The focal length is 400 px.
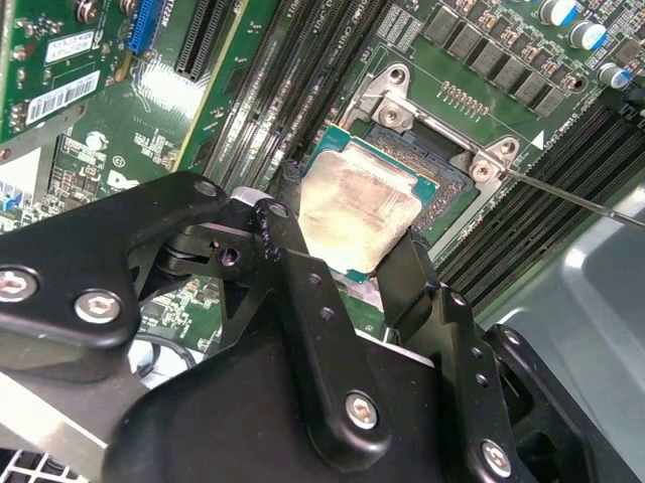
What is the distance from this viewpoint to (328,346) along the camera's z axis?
71mm

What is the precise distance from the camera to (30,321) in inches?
2.11

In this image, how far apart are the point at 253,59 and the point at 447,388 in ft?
0.409

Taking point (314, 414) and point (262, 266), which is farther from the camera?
point (262, 266)

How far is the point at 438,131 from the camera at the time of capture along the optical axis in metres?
0.156

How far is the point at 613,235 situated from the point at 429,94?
110mm

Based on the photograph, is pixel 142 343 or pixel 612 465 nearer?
pixel 612 465

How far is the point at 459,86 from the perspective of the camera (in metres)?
0.150

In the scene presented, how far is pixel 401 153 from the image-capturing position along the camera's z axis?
0.164 m

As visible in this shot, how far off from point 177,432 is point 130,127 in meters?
0.142

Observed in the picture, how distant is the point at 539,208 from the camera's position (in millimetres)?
178

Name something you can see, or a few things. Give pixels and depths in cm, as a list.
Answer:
- silvery-beige cpu (358,205): 14.1 cm

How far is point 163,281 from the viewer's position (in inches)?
4.00

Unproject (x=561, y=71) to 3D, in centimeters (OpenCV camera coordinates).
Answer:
(8.9, -6.2, 14.6)

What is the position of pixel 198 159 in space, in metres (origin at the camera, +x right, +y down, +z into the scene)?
(-0.046, -0.030, 0.151)

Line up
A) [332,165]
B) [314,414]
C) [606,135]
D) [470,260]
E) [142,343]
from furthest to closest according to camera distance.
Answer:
[142,343]
[470,260]
[606,135]
[332,165]
[314,414]

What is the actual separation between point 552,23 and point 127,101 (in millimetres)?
156

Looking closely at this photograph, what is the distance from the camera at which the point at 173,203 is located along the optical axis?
0.093 metres
